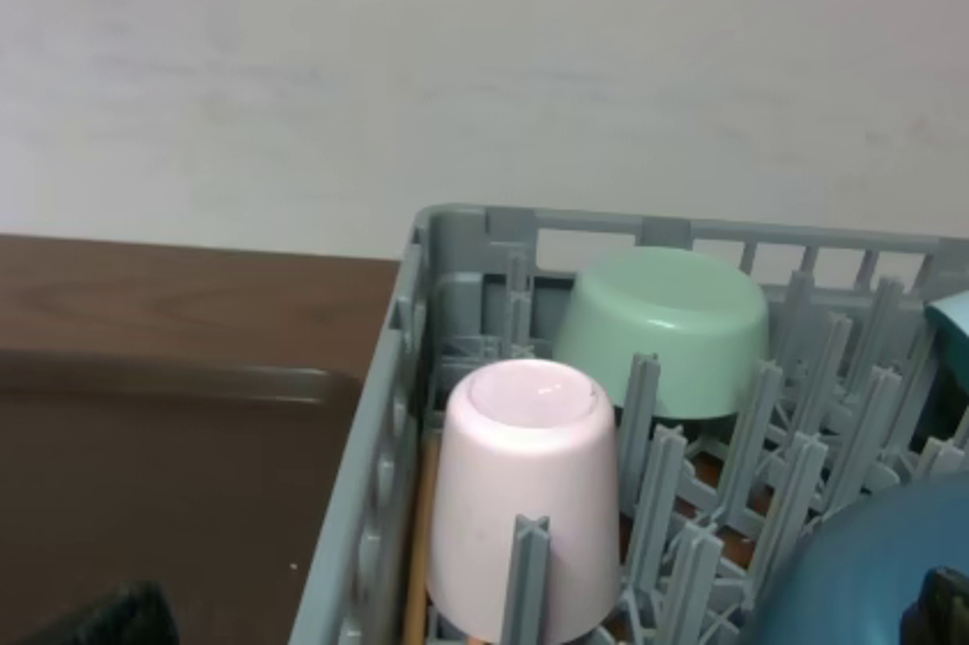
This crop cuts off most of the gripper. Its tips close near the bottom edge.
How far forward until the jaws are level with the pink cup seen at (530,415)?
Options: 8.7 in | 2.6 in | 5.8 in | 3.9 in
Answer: 5.8 in
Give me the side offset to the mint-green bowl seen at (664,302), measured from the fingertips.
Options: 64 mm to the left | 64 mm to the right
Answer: 64 mm to the right
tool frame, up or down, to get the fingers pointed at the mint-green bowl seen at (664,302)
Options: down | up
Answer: down
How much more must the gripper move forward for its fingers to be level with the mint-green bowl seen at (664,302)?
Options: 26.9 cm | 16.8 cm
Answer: 26.9 cm
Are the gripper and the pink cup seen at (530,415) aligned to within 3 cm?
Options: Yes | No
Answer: No
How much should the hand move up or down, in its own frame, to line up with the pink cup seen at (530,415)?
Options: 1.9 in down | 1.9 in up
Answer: 1.9 in down
